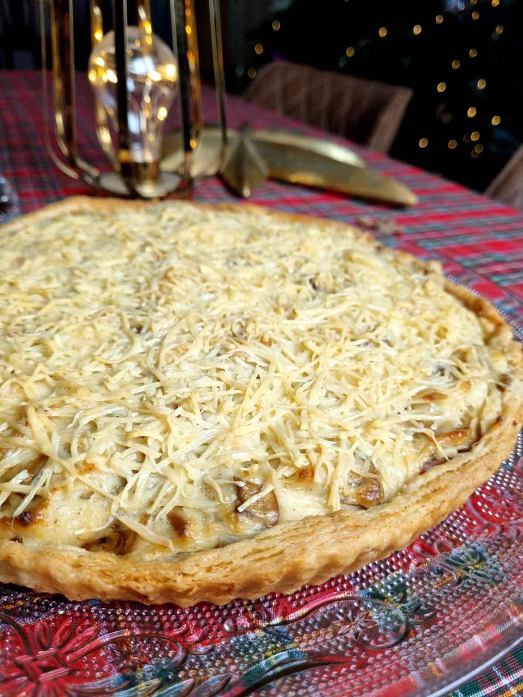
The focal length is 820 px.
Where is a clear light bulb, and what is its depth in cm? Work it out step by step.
Location: (139, 87)
Edge pixels: (128, 27), (151, 162)
Size in pixels = √((151 − 128)² + (162 − 27)²) = 137 px
True size ≈ 9.0 cm
Depth = focal length × true size ÷ size in pixels = 820 × 9.0 ÷ 137 = 53.9 cm
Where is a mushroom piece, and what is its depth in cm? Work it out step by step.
Location: (113, 541)
Edge pixels: (83, 548), (137, 535)
Size in pixels = √((137 − 83)² + (548 − 535)²) = 56 px
True size ≈ 2.3 cm
Depth = focal length × true size ÷ size in pixels = 820 × 2.3 ÷ 56 = 33.7 cm
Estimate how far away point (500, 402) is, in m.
0.401
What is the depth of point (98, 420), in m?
0.353
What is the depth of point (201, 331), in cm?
39.7
